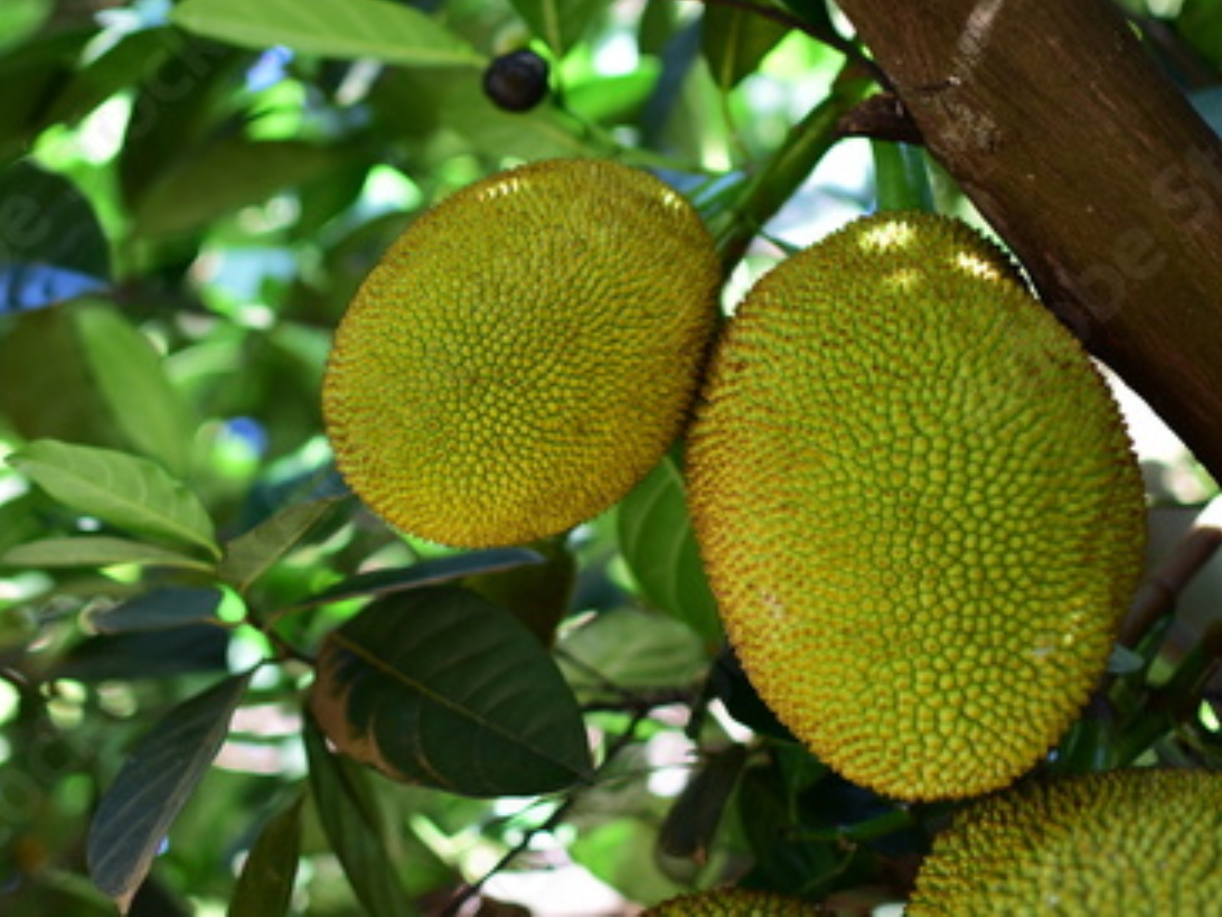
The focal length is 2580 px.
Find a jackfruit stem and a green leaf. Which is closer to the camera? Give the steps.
Jackfruit stem: at (787, 166), depth ≈ 131.3 cm
Green leaf: at (320, 25), depth ≈ 146.3 cm
Comparison: 131.3 < 146.3
Closer to the camera: jackfruit stem
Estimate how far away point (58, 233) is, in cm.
159.6
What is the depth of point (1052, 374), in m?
1.10
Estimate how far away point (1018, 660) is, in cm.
107.0
